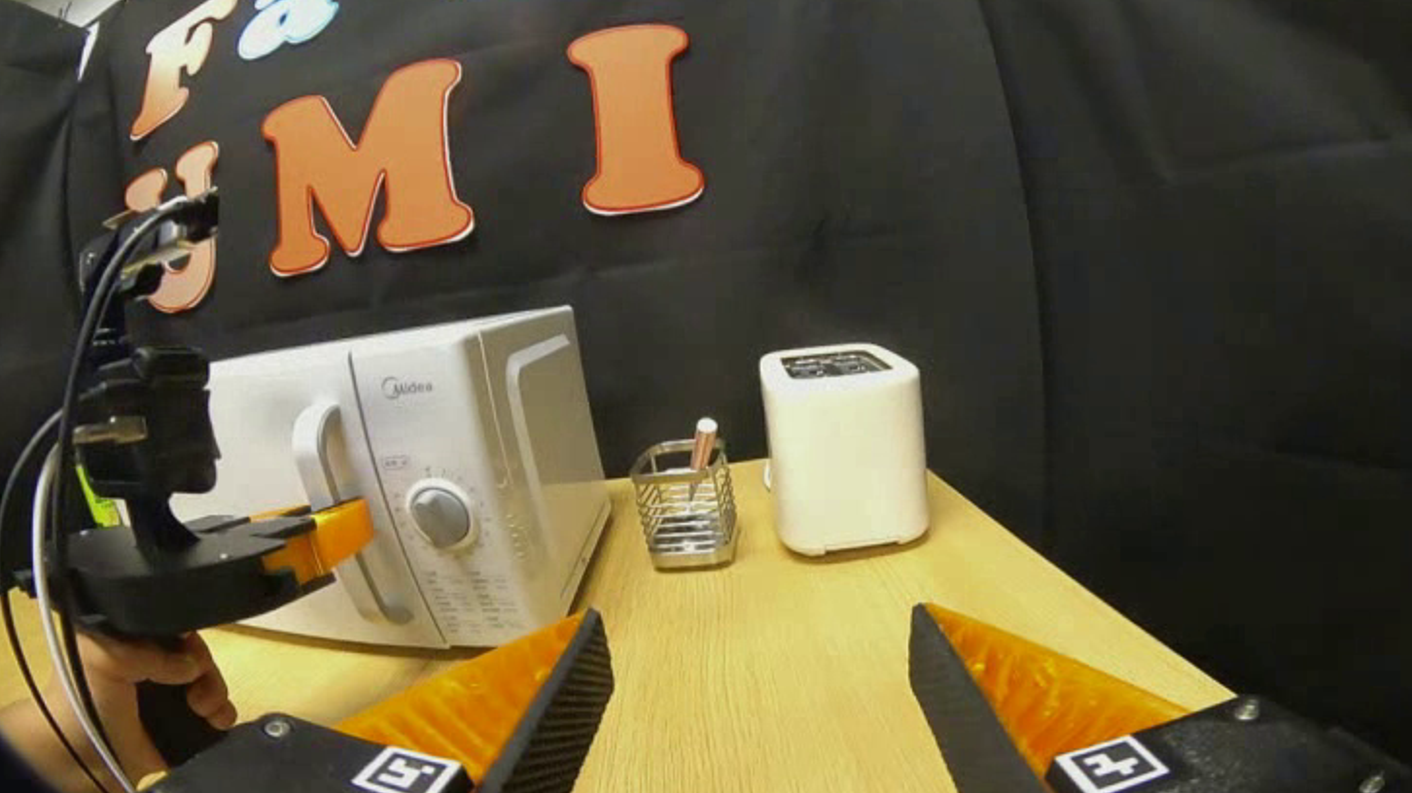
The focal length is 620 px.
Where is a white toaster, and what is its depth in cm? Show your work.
Location: (847, 442)
Opposite edges: (769, 454), (922, 442)
Span in pixels = √((922 - 769)² + (454 - 442)²) = 153 px
Real span ≈ 11.0 cm
Depth = focal length · real span / span in pixels = 620 · 11.0 / 153 = 44.6 cm
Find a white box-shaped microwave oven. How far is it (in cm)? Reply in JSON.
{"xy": [423, 418], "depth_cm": 31.0}
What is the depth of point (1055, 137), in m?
0.695
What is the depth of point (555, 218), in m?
0.757
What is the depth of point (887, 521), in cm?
42.9
